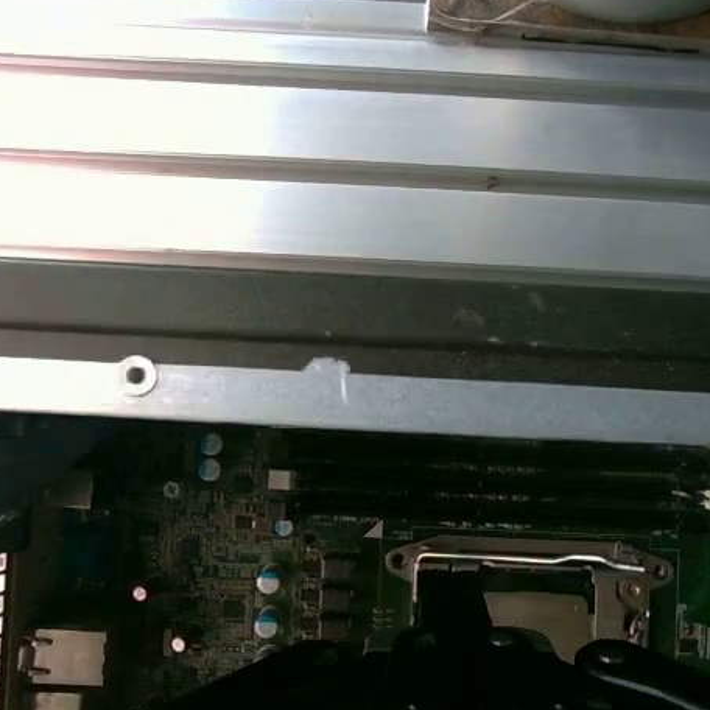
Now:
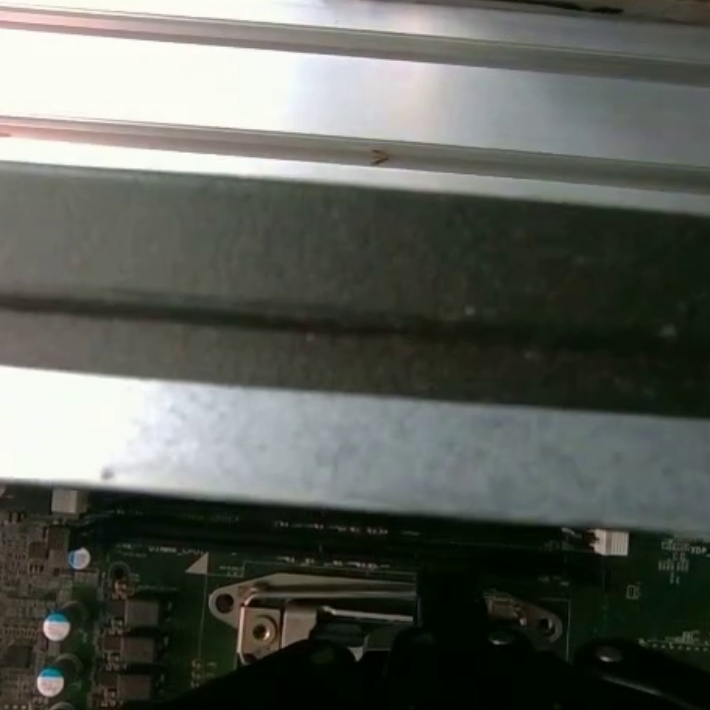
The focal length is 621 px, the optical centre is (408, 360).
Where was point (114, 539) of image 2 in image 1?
[307, 511]
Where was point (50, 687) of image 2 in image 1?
[266, 630]
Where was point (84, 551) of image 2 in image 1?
[288, 522]
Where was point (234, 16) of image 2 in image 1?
[366, 63]
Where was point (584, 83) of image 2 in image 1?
[668, 114]
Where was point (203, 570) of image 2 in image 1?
[378, 535]
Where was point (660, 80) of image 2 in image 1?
out of view
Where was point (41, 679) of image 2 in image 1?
[258, 624]
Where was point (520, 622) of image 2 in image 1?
[641, 568]
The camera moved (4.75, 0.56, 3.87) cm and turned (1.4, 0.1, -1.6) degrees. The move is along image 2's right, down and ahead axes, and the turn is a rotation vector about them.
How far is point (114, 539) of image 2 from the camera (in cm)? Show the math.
In image 1: (307, 511)
Lens distortion: small
Without the rotation = (307, 511) rotated by (-1.4, -0.1, 1.6) degrees = (301, 524)
Parallax in x = 301 - 114 = 187 px
Pixels from centre = 301 - 408 = -107 px
Depth = (focal length * move right - pixels from centre * move ahead) / parallax = (621 * 4.75 - (-107) * 3.87) / 187 = (2949.75 - (-414.09)) / 187 = 3363.84 / 187 = 18.0 cm
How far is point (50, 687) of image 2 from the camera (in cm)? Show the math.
In image 1: (266, 630)
Lens distortion: small
Without the rotation = (266, 630) rotated by (-1.4, -0.1, 1.6) degrees = (256, 644)
Parallax in x = 256 - 50 = 206 px
Pixels from centre = 256 - 408 = -152 px
Depth = (focal length * move right - pixels from centre * move ahead) / parallax = (621 * 4.75 - (-152) * 3.87) / 206 = (2949.75 - (-588.24)) / 206 = 3537.99 / 206 = 17.2 cm
